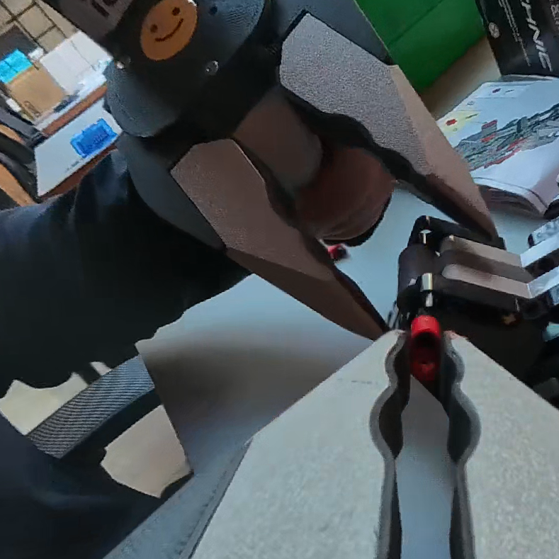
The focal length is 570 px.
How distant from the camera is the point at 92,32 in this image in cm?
24.8

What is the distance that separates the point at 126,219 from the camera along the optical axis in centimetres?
37.5

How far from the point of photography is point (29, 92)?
15.813ft

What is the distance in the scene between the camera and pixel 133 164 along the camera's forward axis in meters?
0.240

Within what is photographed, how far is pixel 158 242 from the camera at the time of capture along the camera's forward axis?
1.227 ft

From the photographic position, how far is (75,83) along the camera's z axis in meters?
4.143

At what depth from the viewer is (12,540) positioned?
28.5 cm
